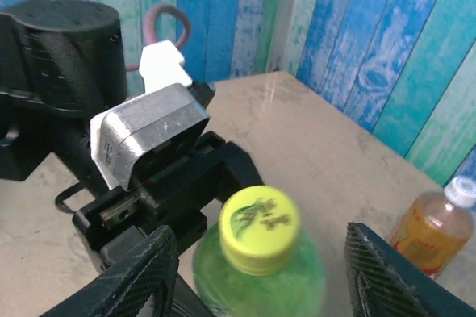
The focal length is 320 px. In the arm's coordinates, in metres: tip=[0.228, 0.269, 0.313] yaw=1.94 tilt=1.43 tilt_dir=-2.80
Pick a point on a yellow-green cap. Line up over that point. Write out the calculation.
Yellow-green cap: at (259, 219)
Going straight down, the gripper lands at: (253, 270)
Offset right in the picture ≈ 0.001 m
Offset up in the picture ≈ 0.016 m
Picture right, in the arm's axes = (cos(yaw), sin(yaw)) = (cos(1.94), sin(1.94)) = (-0.361, 0.933)
Picture up, in the arm's axes = (-sin(yaw), cos(yaw)) = (-0.933, -0.361)
Move = offset right * picture right + offset up * picture up = 0.001 * (-0.361, 0.933) + 0.016 * (-0.933, -0.361) = (-0.015, -0.005) m
Target = tip + move = (0.228, 0.269) + (-0.015, -0.005) = (0.213, 0.264) m
Length of the move = sqrt((-0.015)^2 + (-0.005)^2) = 0.016 m
Lined up to begin with (within 0.02 m)? 0.016 < 0.02, so yes
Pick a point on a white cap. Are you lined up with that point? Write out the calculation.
White cap: at (461, 191)
Going straight down, the gripper lands at: (253, 270)
Offset right in the picture ≈ 0.234 m
Offset up in the picture ≈ 0.173 m
Picture right, in the arm's axes = (cos(yaw), sin(yaw)) = (cos(1.94), sin(1.94)) = (-0.361, 0.933)
Picture up, in the arm's axes = (-sin(yaw), cos(yaw)) = (-0.933, -0.361)
Move = offset right * picture right + offset up * picture up = 0.234 * (-0.361, 0.933) + 0.173 * (-0.933, -0.361) = (-0.246, 0.156) m
Target = tip + move = (0.228, 0.269) + (-0.246, 0.156) = (-0.018, 0.425) m
Length of the move = sqrt((-0.246)^2 + 0.156^2) = 0.291 m
Lined up (within 0.02 m)? 0.291 >= 0.02, so no
